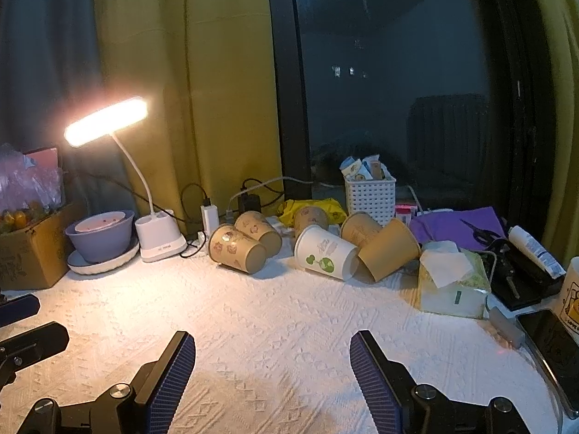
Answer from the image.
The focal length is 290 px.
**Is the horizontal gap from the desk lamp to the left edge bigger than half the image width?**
no

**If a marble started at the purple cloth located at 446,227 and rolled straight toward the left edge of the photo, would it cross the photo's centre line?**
yes

